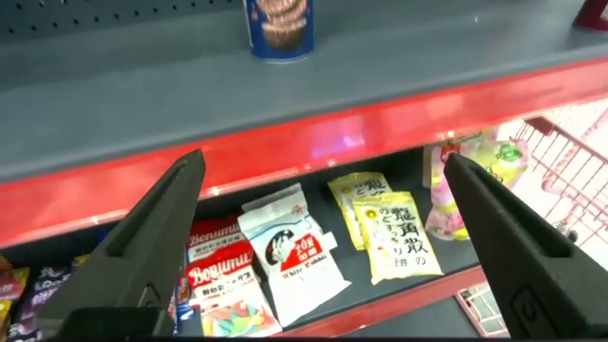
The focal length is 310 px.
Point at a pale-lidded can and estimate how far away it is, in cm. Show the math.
Pixel: (279, 18)
Opposite edges: (249, 31), (313, 31)
Apparent size = 313 - 249 = 64 px
Actual size ~ 6.0 cm
Distance from the camera = focal length * actual size / apparent size = 310 * 6.0 / 64 = 29.1 cm
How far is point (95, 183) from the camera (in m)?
0.213
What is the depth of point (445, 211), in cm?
58.7
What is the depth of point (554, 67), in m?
0.267
